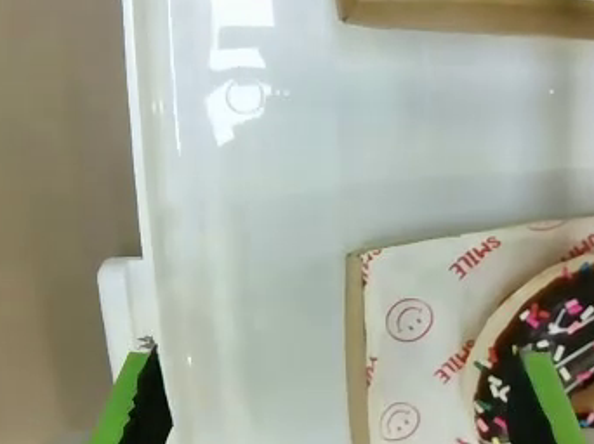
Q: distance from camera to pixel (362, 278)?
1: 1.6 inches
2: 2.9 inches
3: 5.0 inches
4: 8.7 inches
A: 4
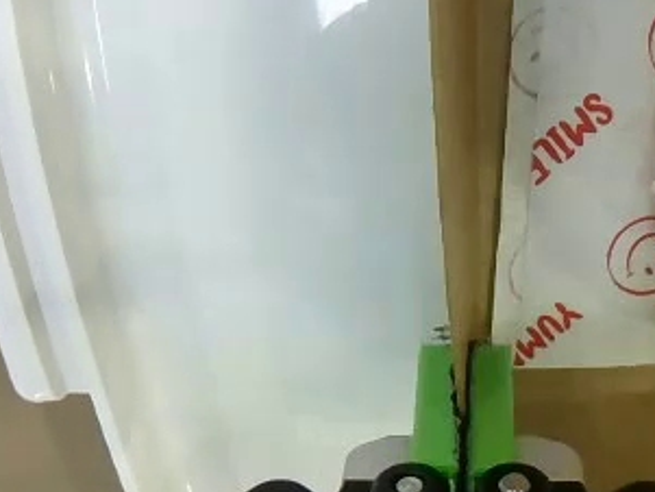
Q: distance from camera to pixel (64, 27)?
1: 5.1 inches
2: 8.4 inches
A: 1
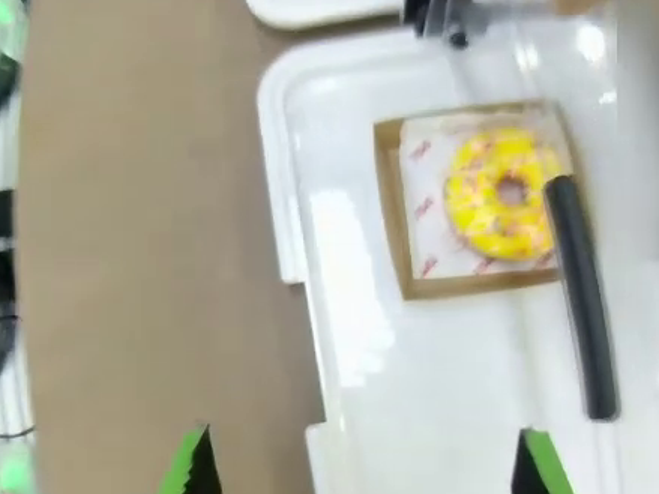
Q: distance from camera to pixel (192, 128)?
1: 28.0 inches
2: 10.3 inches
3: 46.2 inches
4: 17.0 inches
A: 4
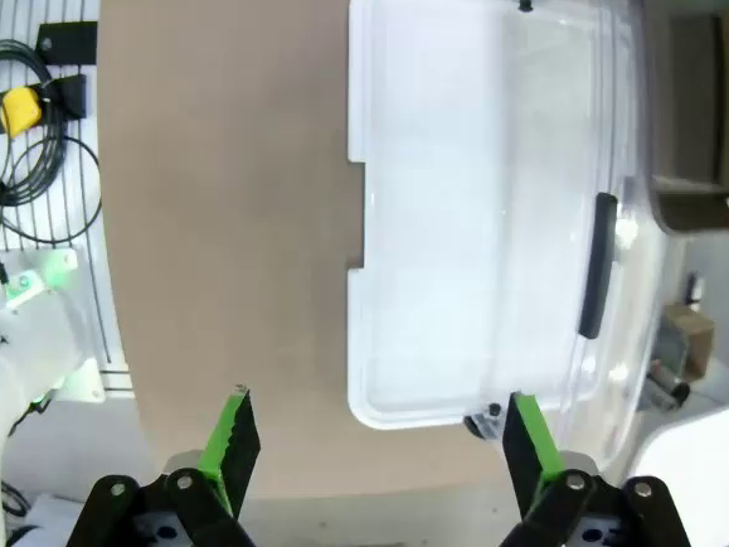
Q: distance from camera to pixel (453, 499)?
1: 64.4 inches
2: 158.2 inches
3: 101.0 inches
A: 1
